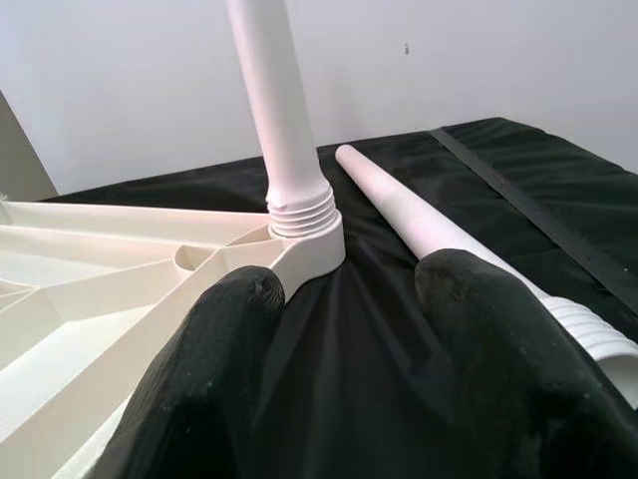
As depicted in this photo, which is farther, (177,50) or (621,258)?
(177,50)

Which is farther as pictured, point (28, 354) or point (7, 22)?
point (7, 22)

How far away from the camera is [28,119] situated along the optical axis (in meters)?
0.492

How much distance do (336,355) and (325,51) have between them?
14.68 inches

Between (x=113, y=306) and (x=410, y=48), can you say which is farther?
(x=410, y=48)

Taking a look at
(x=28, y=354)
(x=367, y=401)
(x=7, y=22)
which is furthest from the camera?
(x=7, y=22)

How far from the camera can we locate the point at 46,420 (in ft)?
0.507

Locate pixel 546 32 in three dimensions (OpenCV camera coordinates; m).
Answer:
(0.252, -0.223, 0.437)

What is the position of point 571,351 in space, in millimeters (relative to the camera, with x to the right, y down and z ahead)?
(39, 18, 61)

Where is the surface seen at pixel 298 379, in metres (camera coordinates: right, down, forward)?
(-0.009, 0.068, 0.189)

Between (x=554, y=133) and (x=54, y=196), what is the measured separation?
64.0cm

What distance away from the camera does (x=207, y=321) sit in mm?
69

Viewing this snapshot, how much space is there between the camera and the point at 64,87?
1.555ft

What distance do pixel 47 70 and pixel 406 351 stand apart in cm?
51.6

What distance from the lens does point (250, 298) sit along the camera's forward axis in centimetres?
7.8

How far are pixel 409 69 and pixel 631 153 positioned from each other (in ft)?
0.944

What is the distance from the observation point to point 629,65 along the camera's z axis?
0.444m

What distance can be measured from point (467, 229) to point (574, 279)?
8.7 cm

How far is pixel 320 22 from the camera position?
17.55 inches

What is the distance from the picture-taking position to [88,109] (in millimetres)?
483

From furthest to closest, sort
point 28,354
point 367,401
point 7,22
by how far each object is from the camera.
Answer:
point 7,22 > point 28,354 > point 367,401

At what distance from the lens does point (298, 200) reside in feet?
0.835

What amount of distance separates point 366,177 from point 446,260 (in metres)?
0.277
